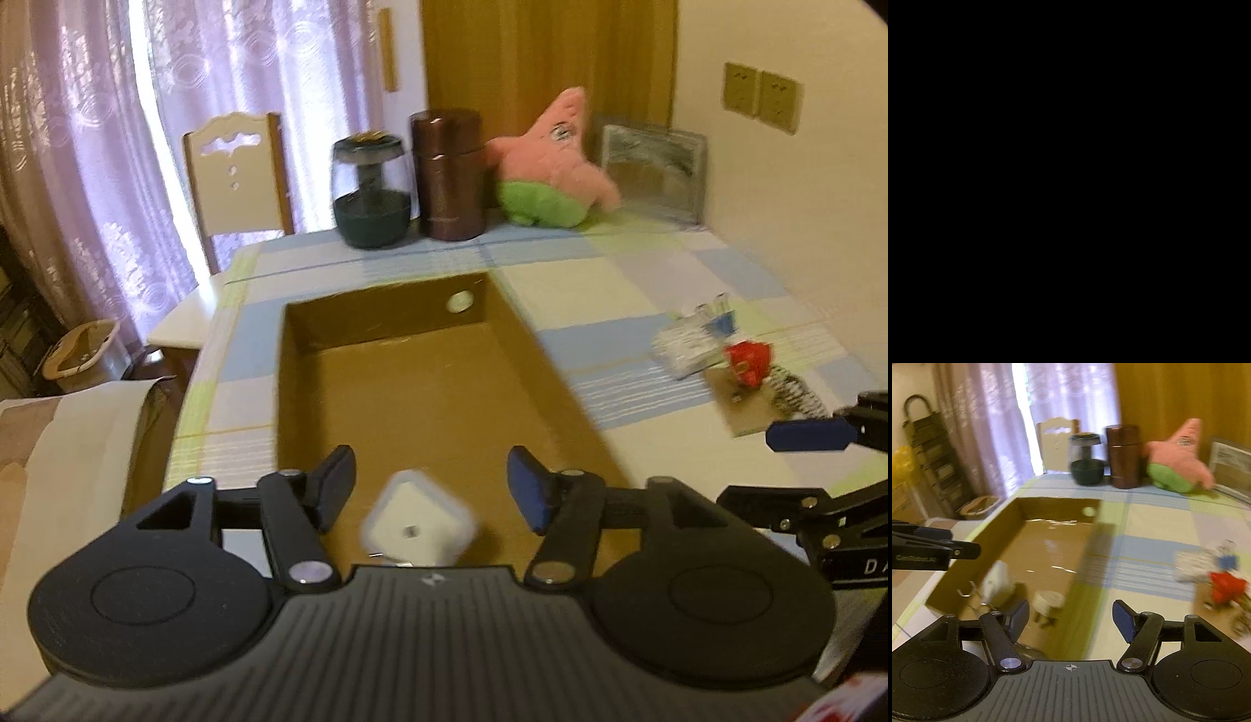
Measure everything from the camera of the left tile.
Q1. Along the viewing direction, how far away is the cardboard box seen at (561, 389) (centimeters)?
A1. 30.8 centimeters.

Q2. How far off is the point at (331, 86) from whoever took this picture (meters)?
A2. 1.185 meters.

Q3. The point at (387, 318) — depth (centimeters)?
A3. 42.7 centimeters.

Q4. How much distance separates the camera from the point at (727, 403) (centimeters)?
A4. 33.2 centimeters.

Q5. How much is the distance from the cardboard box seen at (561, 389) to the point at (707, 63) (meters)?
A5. 0.706 meters.

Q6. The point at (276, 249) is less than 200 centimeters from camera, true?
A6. Yes.

